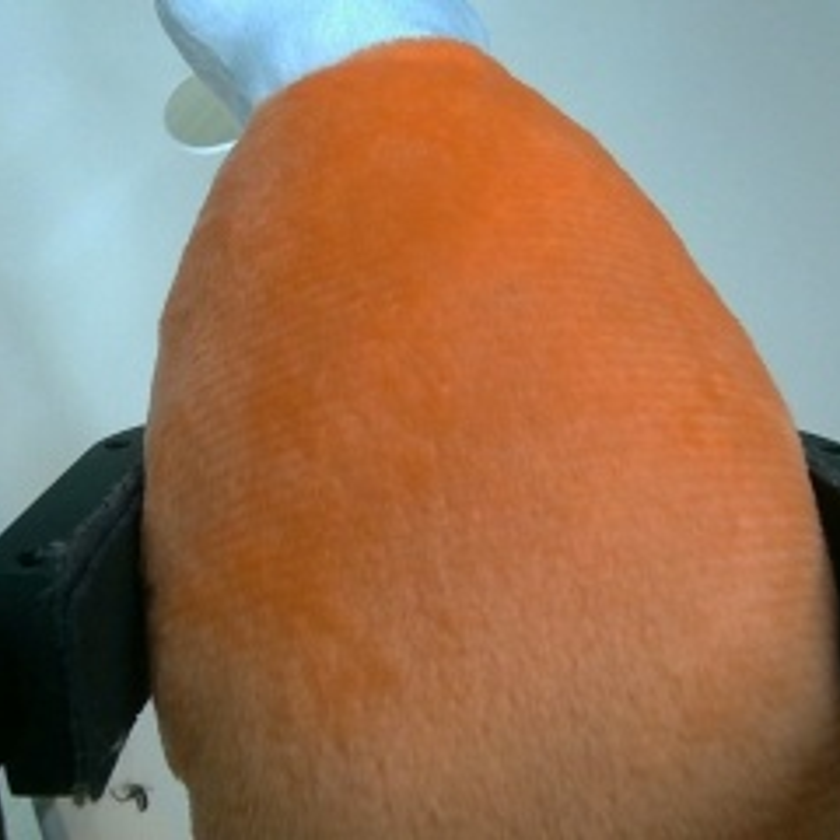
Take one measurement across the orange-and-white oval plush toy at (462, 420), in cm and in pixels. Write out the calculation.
Real size ≈ 6.3 cm
Endpoints: (152, 420), (789, 420)
Size in pixels = 789 − 152 = 637 px
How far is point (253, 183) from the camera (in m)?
0.078
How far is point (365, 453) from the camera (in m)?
0.065
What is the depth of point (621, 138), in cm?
23.0
